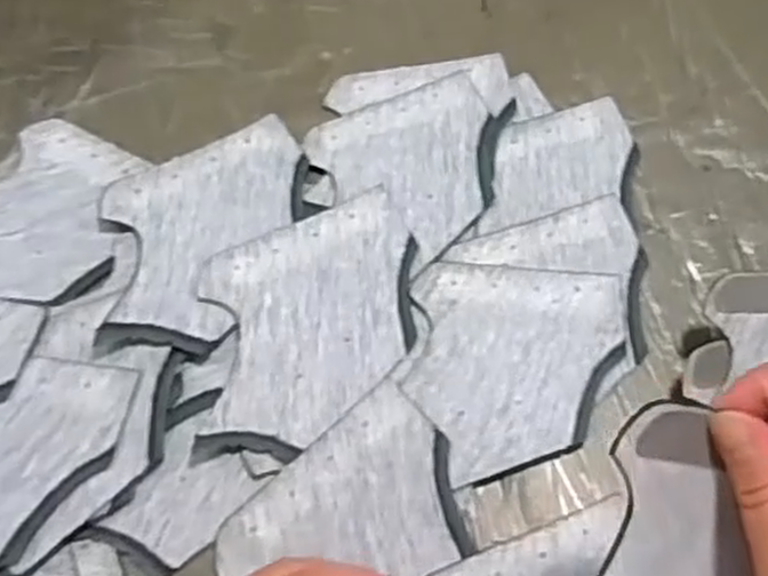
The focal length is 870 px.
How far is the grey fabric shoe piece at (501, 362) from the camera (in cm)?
41.9
